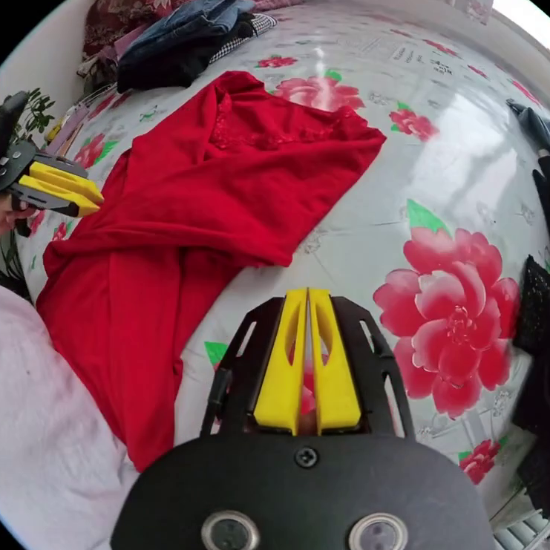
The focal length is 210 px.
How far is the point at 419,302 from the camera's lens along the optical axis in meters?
0.173

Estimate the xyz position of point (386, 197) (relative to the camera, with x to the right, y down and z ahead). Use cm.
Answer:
(12.3, -9.0, 20.7)

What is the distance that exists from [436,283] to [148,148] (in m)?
0.447

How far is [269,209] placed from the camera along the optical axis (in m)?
0.208

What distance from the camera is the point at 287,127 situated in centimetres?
24.6

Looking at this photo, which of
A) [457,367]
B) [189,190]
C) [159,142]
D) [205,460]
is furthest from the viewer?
[159,142]

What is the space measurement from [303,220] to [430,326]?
0.167 metres

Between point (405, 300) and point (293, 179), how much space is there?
0.174 metres

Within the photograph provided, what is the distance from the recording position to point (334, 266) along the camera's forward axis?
19.6cm

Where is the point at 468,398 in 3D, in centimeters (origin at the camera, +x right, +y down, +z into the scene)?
(20.8, 13.0, 13.6)

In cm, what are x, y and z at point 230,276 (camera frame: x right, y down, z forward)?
(-4.5, 0.1, 20.9)

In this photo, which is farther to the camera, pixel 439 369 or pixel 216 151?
pixel 216 151

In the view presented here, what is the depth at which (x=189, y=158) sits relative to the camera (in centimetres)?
25.4

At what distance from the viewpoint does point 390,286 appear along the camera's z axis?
0.183 metres

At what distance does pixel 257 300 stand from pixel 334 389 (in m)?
0.145

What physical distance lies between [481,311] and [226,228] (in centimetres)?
29.1

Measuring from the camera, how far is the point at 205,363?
0.195 m

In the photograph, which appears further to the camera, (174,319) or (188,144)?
(188,144)

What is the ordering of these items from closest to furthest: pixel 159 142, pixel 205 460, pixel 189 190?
pixel 205 460, pixel 189 190, pixel 159 142

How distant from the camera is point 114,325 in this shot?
20.4 cm

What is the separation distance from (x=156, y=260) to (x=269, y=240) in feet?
0.440

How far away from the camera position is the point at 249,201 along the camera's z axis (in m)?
0.215

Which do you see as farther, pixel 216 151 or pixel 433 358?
pixel 216 151
